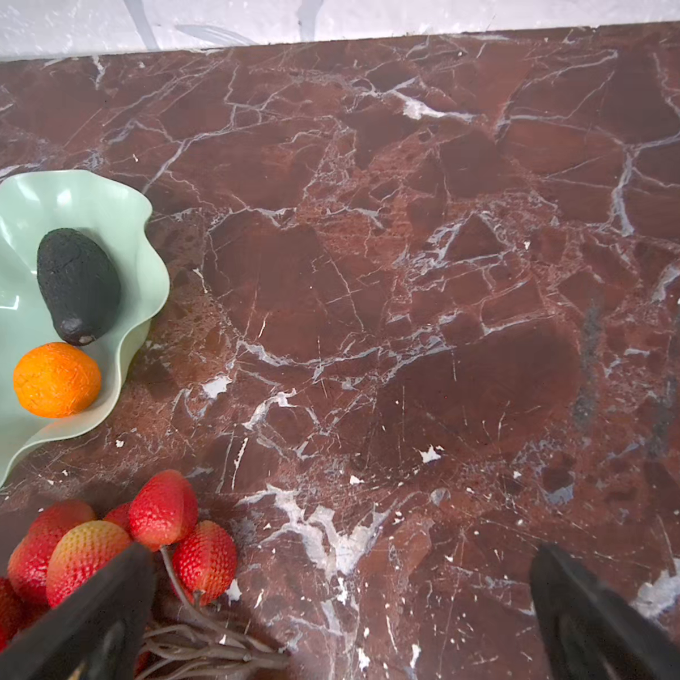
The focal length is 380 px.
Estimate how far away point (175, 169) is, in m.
0.373
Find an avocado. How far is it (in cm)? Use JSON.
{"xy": [77, 275], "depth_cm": 27.6}
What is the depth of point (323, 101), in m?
0.380
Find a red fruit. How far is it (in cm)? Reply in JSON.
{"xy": [165, 504], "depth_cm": 20.3}
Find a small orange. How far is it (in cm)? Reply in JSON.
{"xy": [55, 376], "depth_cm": 25.5}
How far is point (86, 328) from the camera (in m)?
0.275
